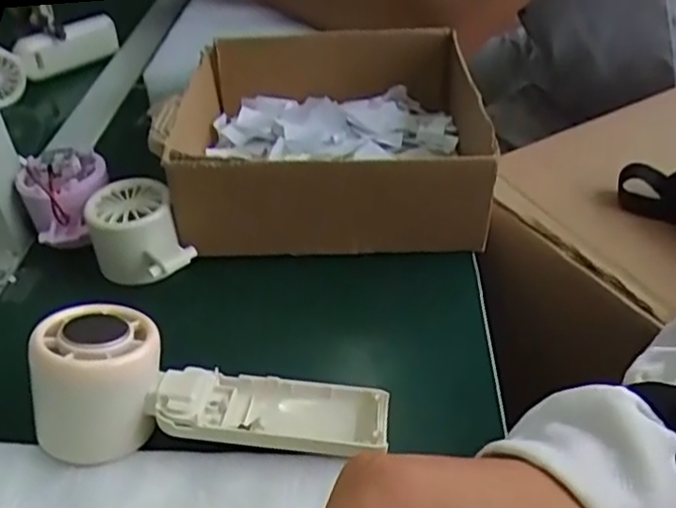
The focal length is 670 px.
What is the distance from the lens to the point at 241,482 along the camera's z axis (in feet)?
0.987

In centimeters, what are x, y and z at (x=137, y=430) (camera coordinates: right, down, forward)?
(-9.3, 8.2, 31.3)

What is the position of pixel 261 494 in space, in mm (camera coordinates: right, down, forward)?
(-34, 105, 296)

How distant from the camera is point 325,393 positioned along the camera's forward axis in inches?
13.18

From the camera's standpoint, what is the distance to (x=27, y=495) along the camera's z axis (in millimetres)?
299

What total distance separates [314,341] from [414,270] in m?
0.095

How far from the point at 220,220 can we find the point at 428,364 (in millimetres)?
203

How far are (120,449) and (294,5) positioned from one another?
19.95 inches

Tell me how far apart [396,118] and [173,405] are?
29.8 cm

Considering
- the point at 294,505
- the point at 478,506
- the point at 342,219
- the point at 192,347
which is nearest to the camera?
the point at 478,506

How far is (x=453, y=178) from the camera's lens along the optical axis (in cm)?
39.1

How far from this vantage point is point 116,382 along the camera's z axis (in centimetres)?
30.0

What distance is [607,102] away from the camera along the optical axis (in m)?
0.829

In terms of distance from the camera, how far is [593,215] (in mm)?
471

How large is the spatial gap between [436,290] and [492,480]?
0.257 metres

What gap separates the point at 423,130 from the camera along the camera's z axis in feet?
1.664

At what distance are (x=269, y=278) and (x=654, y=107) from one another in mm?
383

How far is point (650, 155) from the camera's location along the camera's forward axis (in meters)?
0.674

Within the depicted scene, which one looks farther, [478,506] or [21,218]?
[21,218]

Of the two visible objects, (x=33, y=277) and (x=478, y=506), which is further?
(x=33, y=277)

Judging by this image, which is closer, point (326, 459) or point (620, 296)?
point (326, 459)

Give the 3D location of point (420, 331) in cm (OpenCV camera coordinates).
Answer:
(6.0, 5.7, 49.3)

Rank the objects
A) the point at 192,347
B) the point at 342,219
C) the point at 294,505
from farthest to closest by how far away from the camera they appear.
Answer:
the point at 192,347 > the point at 342,219 > the point at 294,505
